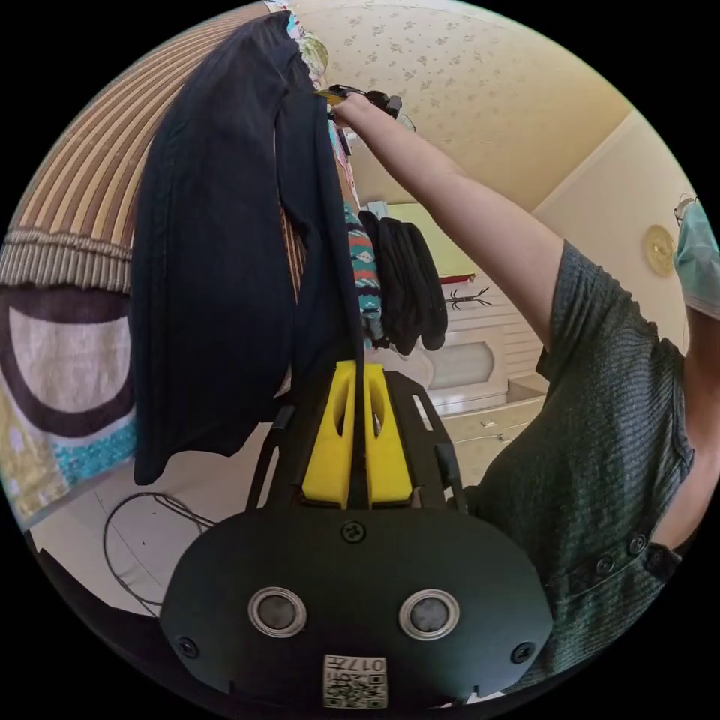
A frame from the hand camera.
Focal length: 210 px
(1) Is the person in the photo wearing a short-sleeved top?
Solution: Yes, it is short-sleeved.
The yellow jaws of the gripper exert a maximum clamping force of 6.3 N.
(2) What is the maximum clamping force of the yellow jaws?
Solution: 6.3 N
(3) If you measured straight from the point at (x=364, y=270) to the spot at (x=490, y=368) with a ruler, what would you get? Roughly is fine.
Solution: 3.8 metres
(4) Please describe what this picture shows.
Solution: A gripper with yellow jaws holds a dark garment among other hanging textiles in a room, while a person in a dark short-sleeved top reaches out an arm beside it.
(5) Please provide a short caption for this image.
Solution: Handling hanging laundry with a gripper
